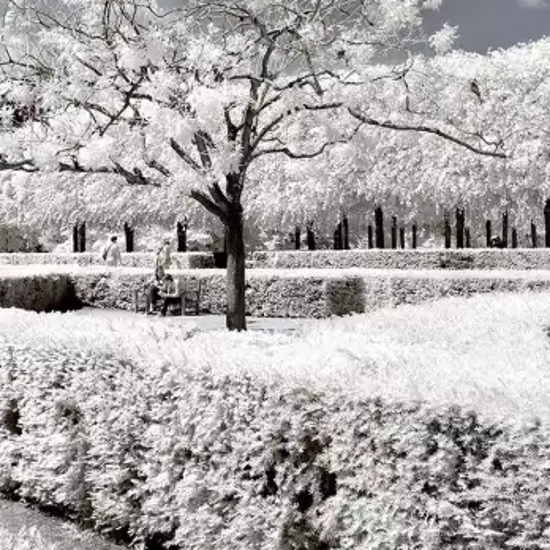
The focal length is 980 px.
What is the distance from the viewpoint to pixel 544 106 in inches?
1877

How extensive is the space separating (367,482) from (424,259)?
108 ft

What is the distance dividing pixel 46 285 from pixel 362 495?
2362cm

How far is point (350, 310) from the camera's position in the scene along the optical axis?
26.8 meters

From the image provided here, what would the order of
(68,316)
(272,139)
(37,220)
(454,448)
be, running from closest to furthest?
(454,448), (68,316), (272,139), (37,220)

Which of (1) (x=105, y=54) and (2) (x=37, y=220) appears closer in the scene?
(1) (x=105, y=54)

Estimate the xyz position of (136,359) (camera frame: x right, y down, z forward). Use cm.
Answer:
(-103, 62, 726)

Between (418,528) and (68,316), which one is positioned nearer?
(418,528)

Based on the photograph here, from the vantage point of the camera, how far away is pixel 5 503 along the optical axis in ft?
27.9

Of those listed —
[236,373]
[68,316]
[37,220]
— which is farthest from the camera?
[37,220]

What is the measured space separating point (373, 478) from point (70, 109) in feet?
29.2

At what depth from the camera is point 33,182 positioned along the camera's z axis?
2639 inches

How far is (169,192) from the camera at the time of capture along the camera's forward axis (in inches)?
621

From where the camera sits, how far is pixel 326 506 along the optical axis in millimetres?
6057

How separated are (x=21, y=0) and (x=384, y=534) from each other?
9.14m

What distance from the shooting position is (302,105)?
1365 cm

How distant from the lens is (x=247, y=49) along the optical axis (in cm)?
1299

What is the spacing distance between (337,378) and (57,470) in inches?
117

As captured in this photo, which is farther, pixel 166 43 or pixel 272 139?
pixel 272 139

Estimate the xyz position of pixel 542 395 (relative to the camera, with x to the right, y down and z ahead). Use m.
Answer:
(1.42, 0.63, 5.52)

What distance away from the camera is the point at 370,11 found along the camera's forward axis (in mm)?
13440

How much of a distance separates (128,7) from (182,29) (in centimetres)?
91

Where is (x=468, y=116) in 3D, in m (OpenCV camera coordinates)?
(9.64, -8.03, 49.64)
